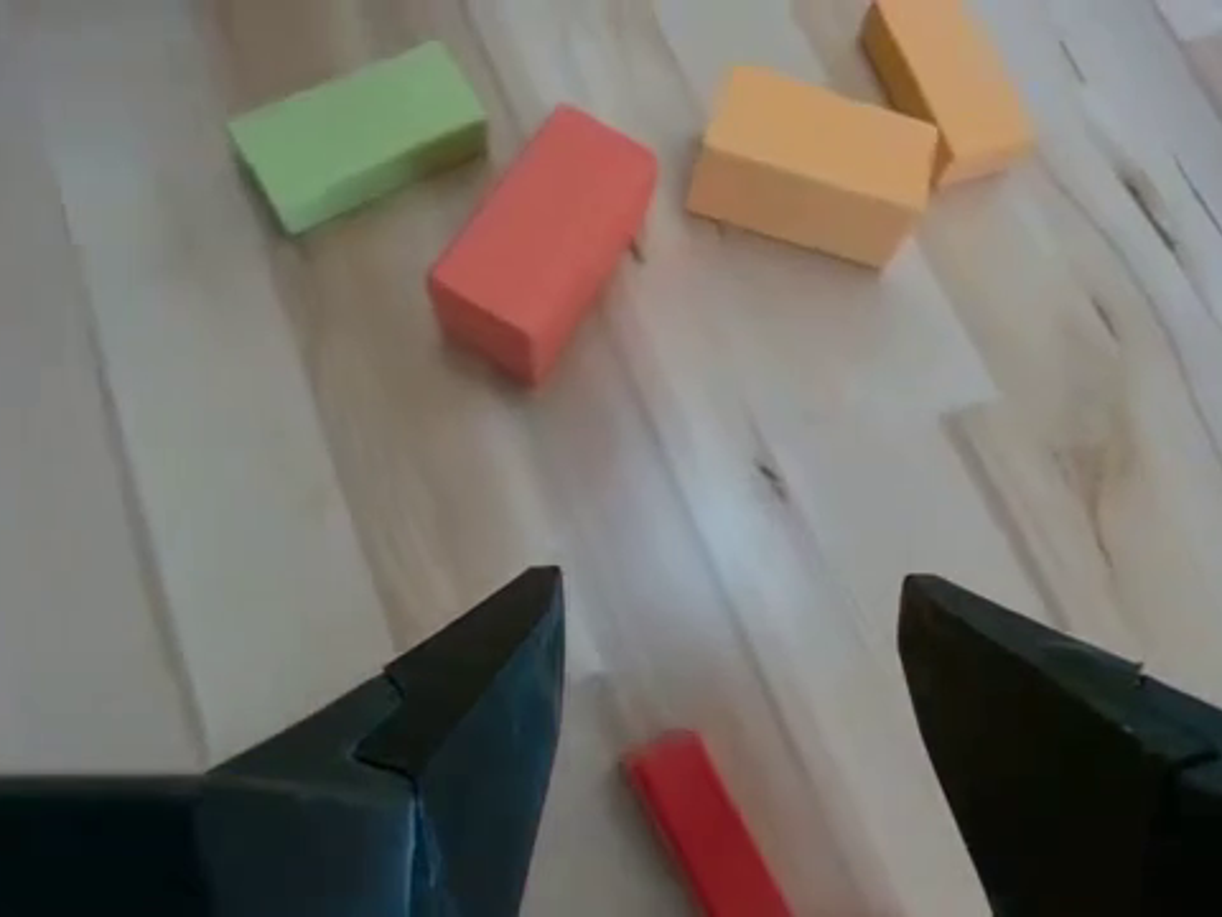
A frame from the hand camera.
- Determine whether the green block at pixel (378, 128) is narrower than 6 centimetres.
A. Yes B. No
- A
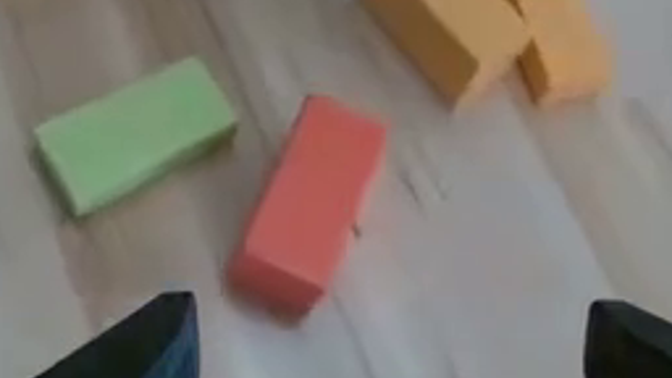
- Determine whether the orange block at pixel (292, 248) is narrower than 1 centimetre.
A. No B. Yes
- A
